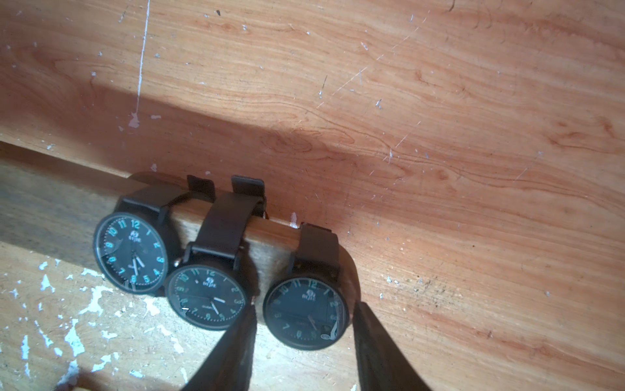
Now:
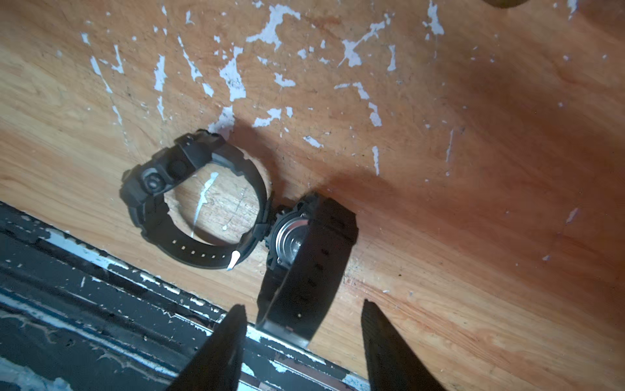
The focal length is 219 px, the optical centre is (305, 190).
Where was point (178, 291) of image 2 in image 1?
out of view
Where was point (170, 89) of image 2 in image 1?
[32, 357]
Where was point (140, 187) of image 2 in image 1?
out of view
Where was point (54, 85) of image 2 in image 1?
out of view
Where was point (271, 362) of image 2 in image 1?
out of view
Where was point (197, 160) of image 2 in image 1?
out of view
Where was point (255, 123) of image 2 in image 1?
[93, 368]
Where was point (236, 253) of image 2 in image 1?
out of view
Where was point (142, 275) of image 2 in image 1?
out of view
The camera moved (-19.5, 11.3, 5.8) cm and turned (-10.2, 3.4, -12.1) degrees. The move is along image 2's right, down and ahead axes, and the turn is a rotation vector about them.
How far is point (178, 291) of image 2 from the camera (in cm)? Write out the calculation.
Match in image 1: out of view, so can't triangulate
Depth: about 17.2 cm
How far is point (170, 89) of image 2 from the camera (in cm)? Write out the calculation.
Match in image 1: (32, 357)
Lens distortion: small, but non-square pixels can throw off triangulation
Depth: about 14.6 cm
